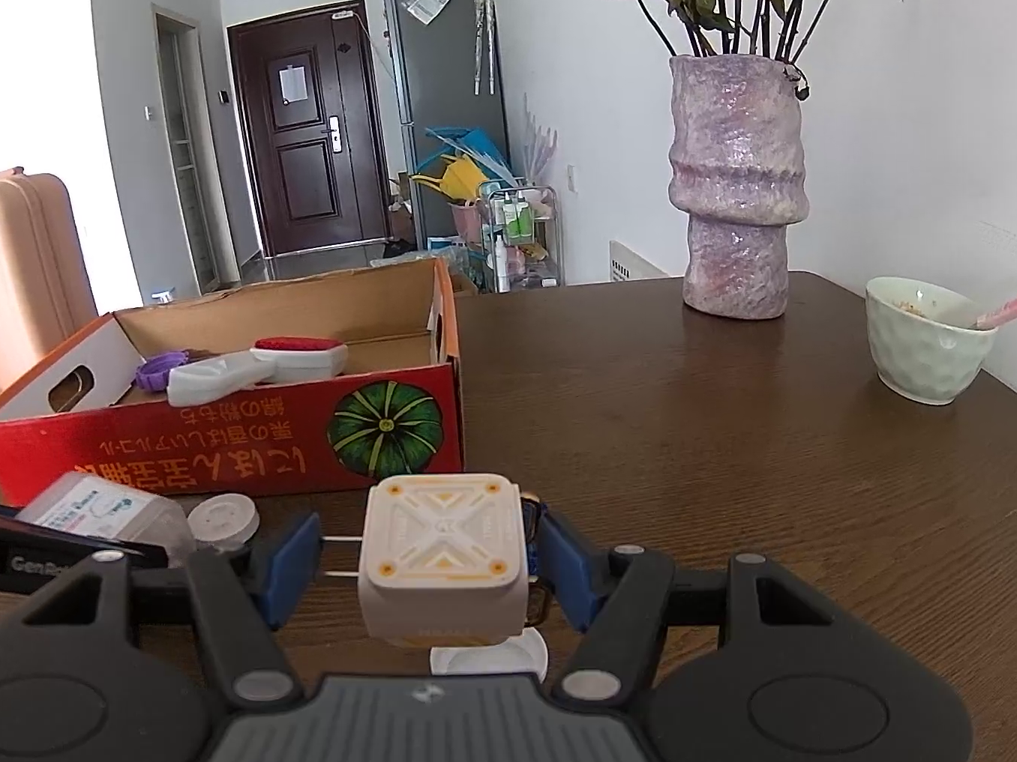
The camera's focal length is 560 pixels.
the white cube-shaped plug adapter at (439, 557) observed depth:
12.3 cm
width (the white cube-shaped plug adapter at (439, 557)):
3.8 cm
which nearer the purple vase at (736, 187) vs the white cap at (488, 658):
the white cap
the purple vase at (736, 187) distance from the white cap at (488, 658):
42.0 cm
